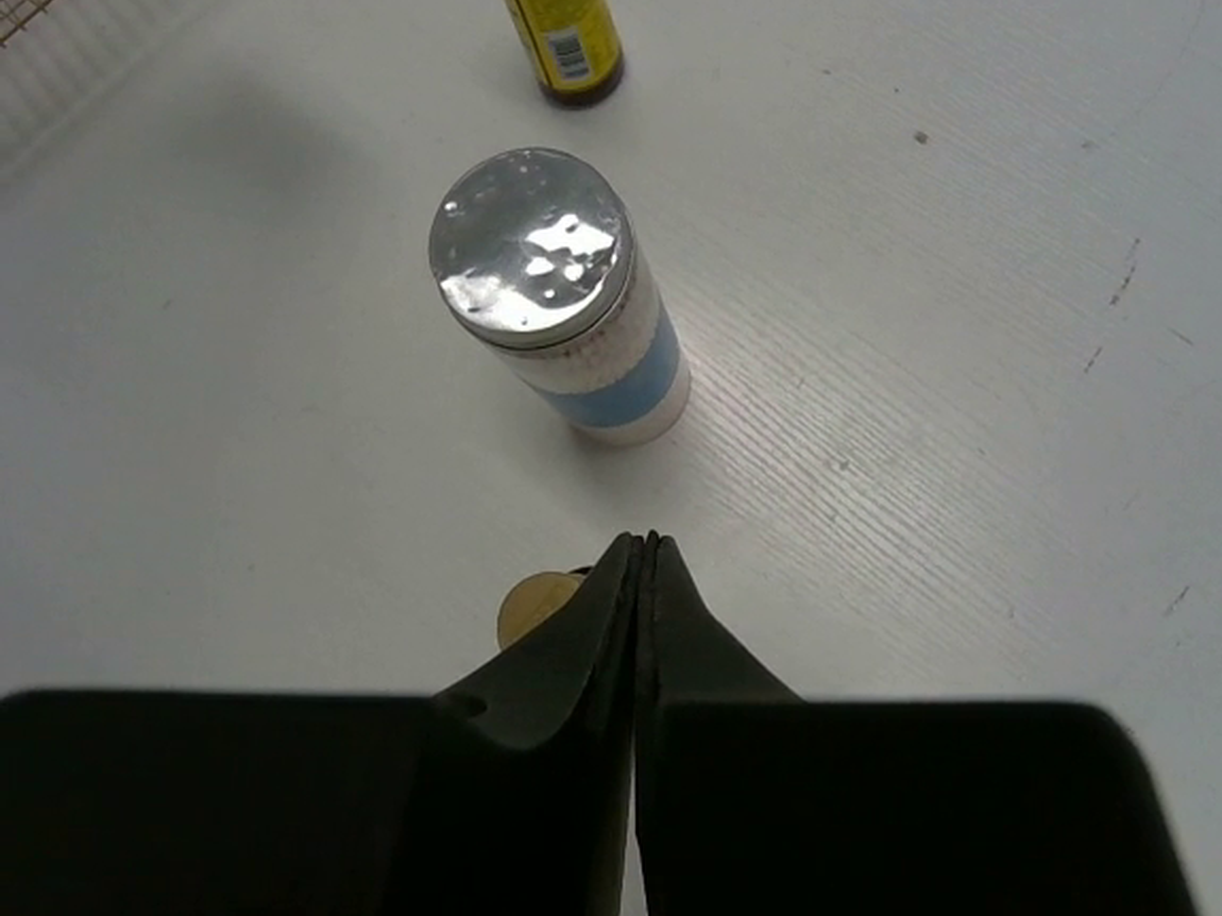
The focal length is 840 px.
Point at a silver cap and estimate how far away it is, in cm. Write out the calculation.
Position in the image: (532, 236)
Endpoints: (441, 287), (624, 206)
Size in pixels = √((624 − 441)² + (287 − 206)²) = 200 px
True size ≈ 5.6 cm
Depth = focal length × true size ÷ size in pixels = 840 × 5.6 ÷ 200 = 23.5 cm
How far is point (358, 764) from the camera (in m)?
0.032
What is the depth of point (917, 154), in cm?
38.2
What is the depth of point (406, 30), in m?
0.429
